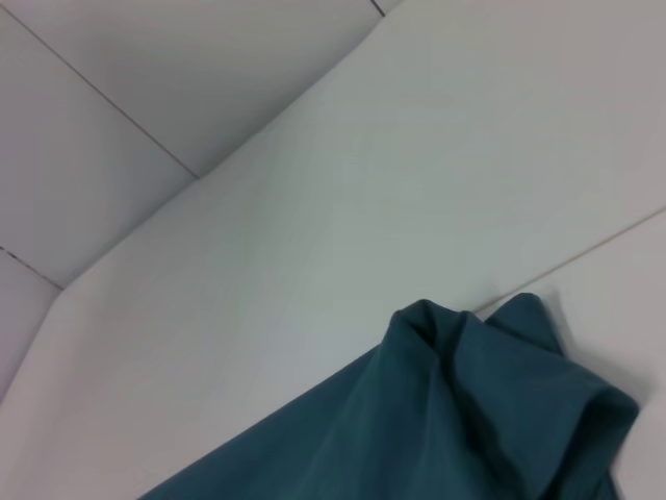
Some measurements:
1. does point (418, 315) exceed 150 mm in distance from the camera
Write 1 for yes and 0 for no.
1
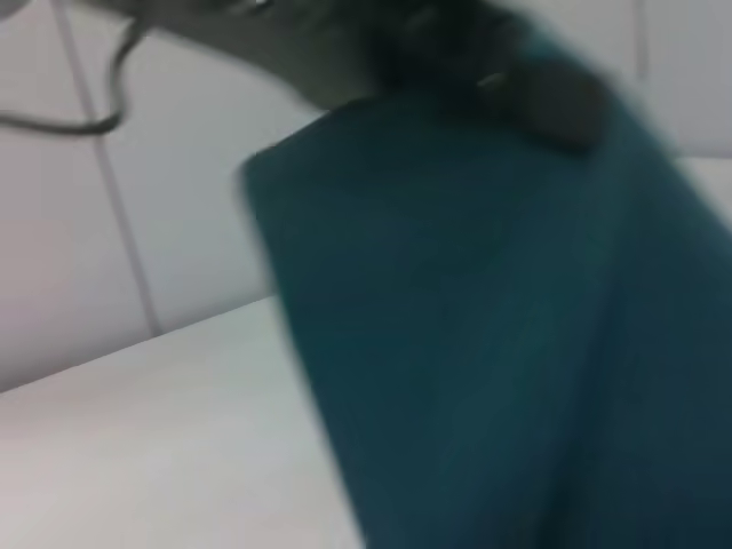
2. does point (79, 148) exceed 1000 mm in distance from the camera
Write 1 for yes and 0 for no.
0
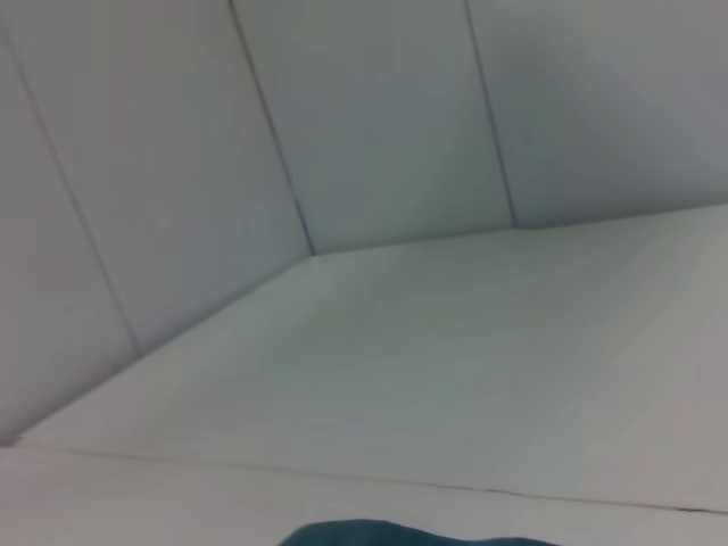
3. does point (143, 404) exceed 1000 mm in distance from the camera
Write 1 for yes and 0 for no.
0
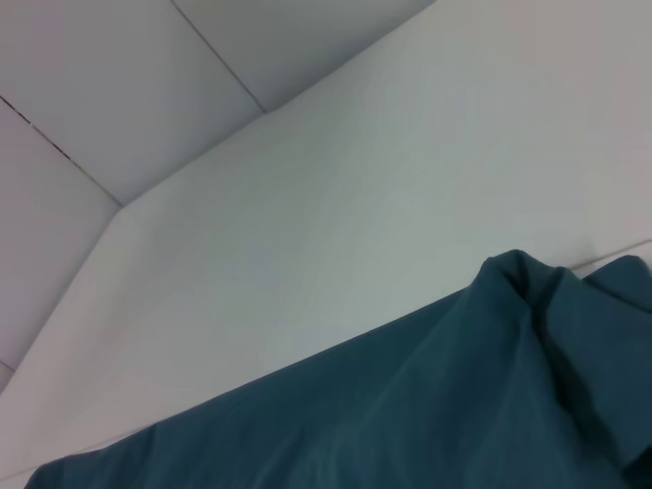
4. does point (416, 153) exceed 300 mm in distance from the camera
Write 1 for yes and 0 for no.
1
